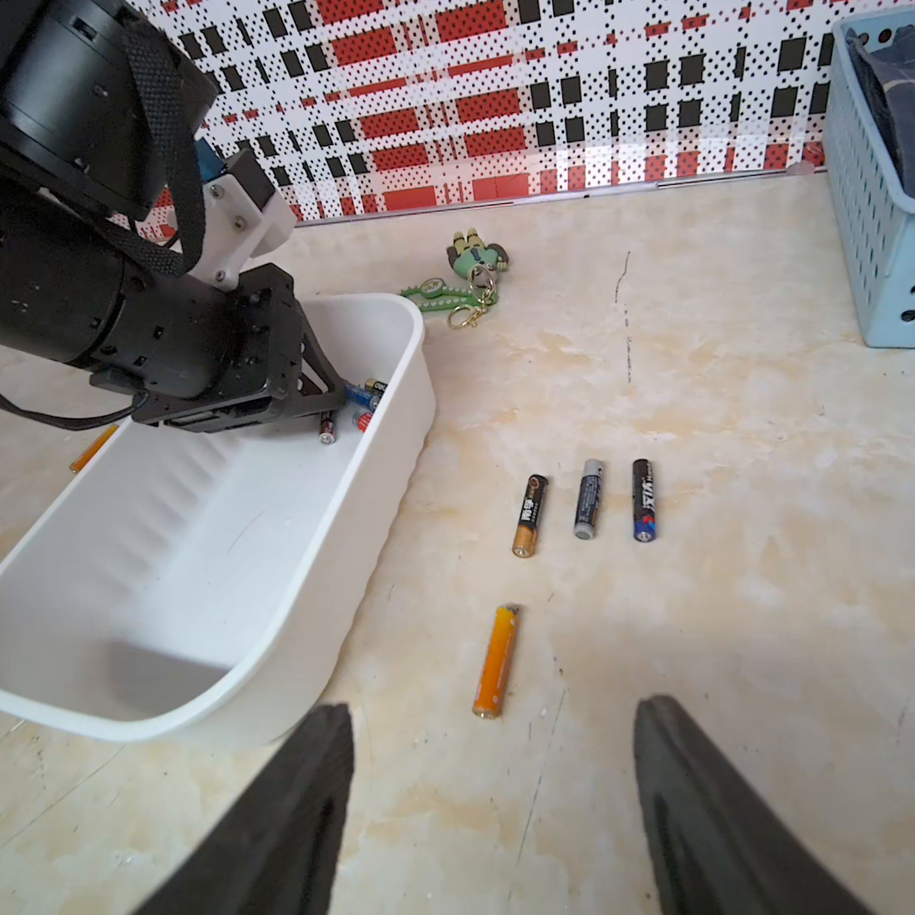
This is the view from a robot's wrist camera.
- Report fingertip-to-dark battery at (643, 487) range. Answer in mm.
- 186mm
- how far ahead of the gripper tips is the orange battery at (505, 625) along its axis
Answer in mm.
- 111mm
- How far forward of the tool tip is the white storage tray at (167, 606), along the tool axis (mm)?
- 156mm
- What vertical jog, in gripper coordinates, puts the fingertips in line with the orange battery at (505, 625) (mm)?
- 81mm down
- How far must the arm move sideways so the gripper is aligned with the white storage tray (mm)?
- 180mm left
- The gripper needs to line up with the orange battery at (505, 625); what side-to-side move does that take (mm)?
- 7mm right
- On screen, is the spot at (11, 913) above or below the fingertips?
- below
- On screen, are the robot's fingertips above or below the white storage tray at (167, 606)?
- below
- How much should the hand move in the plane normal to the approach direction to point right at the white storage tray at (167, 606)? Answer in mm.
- 180mm left; 113mm down
